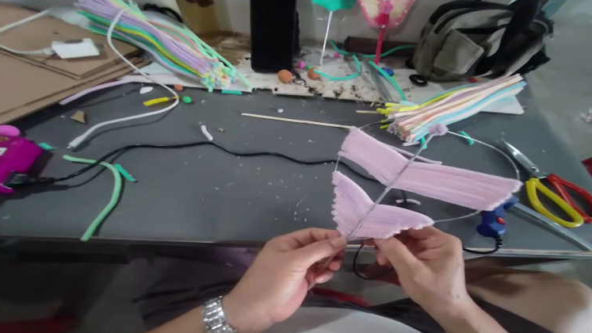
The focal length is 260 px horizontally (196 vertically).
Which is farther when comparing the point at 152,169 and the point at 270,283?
the point at 152,169

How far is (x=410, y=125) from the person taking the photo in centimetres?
42.3

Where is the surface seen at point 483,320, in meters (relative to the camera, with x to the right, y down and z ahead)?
(0.166, 0.179, 0.189)

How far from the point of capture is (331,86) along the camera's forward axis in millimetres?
517

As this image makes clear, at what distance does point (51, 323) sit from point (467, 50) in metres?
1.454

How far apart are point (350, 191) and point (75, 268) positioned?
959mm

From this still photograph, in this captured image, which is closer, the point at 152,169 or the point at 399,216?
the point at 399,216

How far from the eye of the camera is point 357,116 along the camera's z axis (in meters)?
0.470

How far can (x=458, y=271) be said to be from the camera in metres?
0.196

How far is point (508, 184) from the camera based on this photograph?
0.571ft

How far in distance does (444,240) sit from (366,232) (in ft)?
0.227

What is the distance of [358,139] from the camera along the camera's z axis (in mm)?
270

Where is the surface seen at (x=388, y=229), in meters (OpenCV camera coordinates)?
(0.085, 0.076, 0.220)

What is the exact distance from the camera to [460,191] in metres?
0.189

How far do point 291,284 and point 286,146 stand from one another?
27.1 cm

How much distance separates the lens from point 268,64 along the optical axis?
537 mm

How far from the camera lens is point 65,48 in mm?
501

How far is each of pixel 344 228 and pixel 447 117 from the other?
13.15 inches

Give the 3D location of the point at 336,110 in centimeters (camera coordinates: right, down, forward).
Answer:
(7.4, -13.0, 48.3)

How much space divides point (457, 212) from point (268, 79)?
449mm
